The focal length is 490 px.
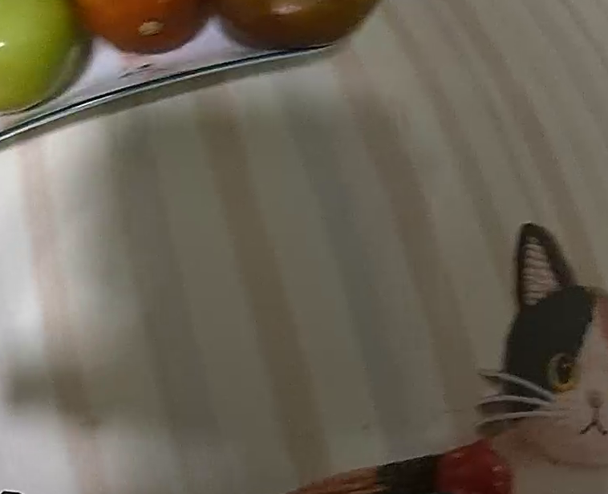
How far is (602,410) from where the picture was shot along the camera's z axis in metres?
0.180

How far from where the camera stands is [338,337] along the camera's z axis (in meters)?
0.174

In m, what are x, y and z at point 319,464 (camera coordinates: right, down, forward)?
(0.007, 0.075, 0.159)

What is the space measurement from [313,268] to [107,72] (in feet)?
0.394

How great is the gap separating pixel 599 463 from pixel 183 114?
0.231 metres

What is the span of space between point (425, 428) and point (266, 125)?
0.436ft

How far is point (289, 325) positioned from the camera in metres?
0.173

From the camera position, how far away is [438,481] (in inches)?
5.97

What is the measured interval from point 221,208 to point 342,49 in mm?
98

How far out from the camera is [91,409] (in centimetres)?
15.4

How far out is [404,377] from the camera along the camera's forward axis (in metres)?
0.173

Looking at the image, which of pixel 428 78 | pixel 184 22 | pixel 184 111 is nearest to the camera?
pixel 184 22

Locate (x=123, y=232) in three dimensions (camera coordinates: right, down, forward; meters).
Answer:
(-0.067, -0.007, 0.176)

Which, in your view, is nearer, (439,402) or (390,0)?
(439,402)

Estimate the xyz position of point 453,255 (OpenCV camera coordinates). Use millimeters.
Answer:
(60, 1, 190)

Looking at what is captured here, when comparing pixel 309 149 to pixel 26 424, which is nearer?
pixel 26 424

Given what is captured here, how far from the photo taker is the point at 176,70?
0.189 meters

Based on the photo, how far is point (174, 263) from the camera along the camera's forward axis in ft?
0.573

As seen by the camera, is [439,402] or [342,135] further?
[342,135]

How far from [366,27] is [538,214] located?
0.116 metres

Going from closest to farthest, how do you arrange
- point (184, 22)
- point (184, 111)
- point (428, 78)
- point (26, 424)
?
point (26, 424) → point (184, 22) → point (184, 111) → point (428, 78)

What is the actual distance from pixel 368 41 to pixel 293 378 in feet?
0.520

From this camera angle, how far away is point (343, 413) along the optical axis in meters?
0.166
